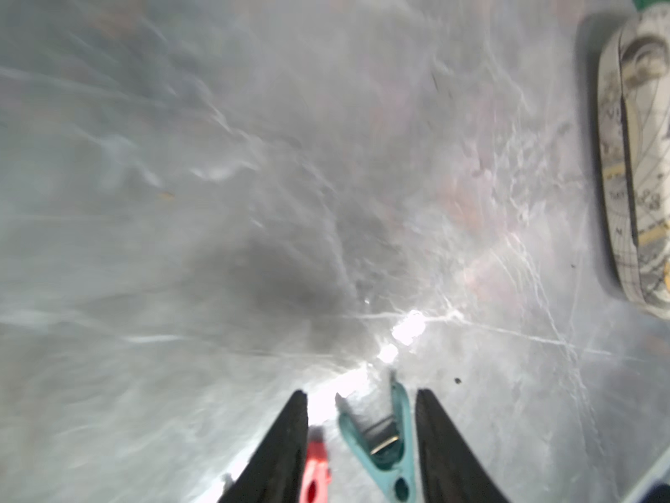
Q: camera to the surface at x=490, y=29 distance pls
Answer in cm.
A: 14.9 cm
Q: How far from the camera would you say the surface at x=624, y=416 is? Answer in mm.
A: 168 mm
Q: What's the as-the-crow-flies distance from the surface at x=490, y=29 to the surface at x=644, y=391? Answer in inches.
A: 9.1 in
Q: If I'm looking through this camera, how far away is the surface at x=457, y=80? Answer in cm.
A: 14.6 cm
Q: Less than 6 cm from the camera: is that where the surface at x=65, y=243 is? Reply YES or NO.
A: NO
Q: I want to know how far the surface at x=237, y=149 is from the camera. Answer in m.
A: 0.132 m
